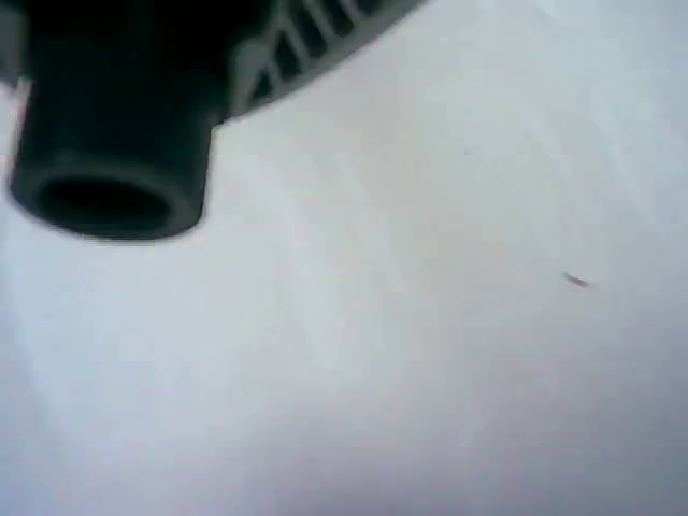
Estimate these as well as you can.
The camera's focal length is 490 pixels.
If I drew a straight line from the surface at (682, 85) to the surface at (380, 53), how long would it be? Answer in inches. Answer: They're about 4.5 inches apart.
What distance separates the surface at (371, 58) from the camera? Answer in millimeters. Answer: Approximately 187 millimeters.
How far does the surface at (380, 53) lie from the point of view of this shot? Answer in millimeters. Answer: About 186 millimeters from the camera.
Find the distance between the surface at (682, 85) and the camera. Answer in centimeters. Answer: Close to 18.1 centimeters.
